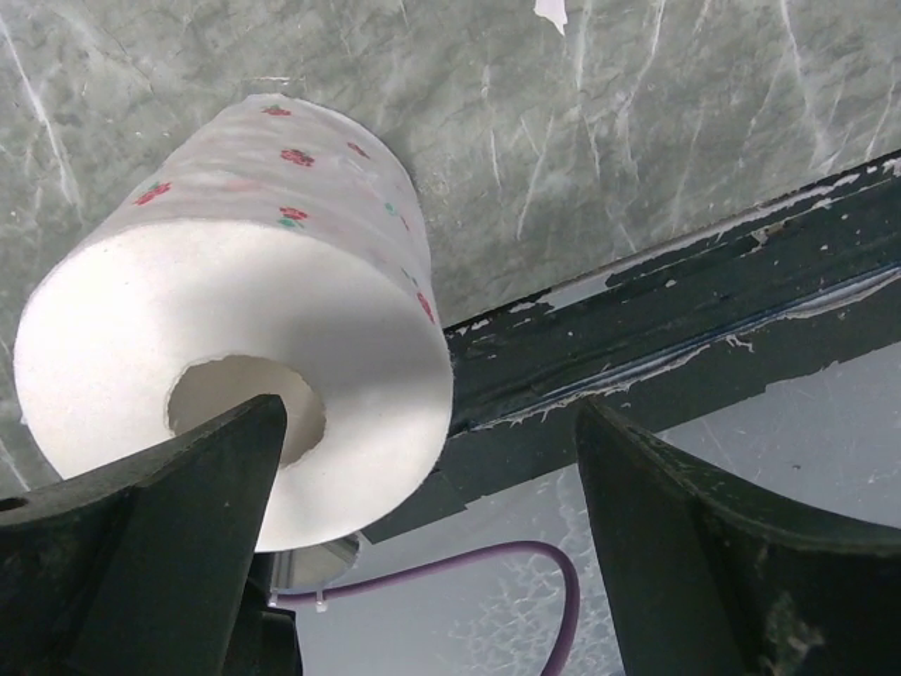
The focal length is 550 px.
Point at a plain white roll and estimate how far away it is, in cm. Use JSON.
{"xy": [271, 273], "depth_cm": 11.7}
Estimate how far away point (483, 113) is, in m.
0.214
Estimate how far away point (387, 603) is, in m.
0.390
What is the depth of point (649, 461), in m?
0.095
